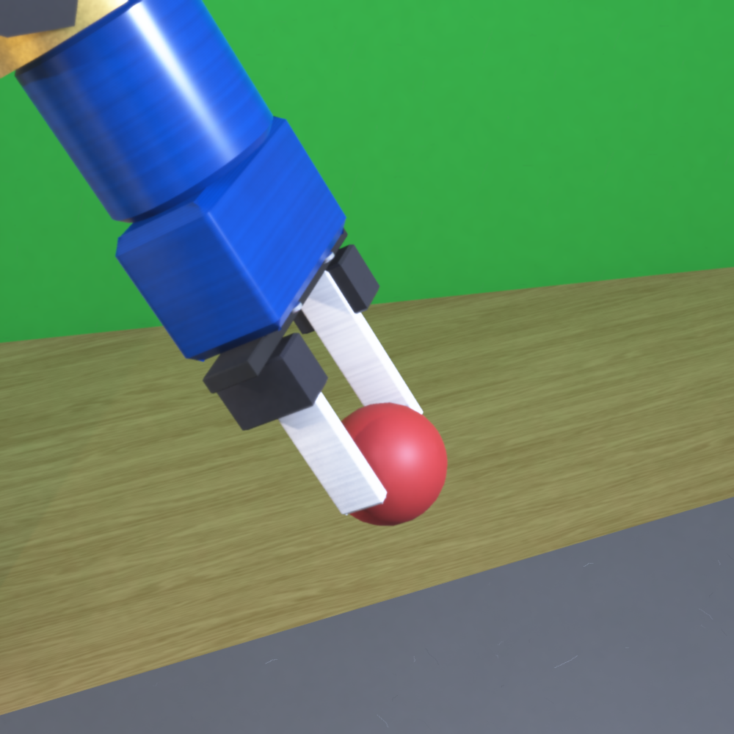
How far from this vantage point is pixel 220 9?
109.70 inches

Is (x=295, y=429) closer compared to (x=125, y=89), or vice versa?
(x=125, y=89)

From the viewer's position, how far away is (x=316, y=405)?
46.1 centimetres

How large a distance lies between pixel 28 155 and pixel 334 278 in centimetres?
247.2

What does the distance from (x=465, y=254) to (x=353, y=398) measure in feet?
1.718

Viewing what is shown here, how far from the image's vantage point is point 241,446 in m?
2.659

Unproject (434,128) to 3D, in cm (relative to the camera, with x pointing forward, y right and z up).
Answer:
(299.7, 14.0, 49.6)

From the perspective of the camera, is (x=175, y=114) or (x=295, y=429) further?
(x=295, y=429)

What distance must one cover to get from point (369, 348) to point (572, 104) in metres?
2.628

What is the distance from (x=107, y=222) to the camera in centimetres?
294.6

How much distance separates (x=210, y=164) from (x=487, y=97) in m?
2.625

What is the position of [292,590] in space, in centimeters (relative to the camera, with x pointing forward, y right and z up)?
(228.5, -11.8, -35.4)

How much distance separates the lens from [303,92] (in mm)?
2901

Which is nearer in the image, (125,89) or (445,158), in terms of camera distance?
(125,89)

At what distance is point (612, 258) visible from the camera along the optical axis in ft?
10.622

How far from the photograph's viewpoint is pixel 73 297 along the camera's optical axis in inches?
118.47

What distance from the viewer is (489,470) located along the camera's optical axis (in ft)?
8.475

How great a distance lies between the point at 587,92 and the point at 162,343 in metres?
1.036

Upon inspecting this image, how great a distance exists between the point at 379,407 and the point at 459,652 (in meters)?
0.387

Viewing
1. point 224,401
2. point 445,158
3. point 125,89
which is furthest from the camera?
point 445,158

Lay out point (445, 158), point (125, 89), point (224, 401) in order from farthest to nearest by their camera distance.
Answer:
point (445, 158)
point (224, 401)
point (125, 89)

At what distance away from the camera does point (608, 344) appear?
9.819ft

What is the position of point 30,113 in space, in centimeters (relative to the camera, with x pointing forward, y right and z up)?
(280.6, -65.5, 49.3)
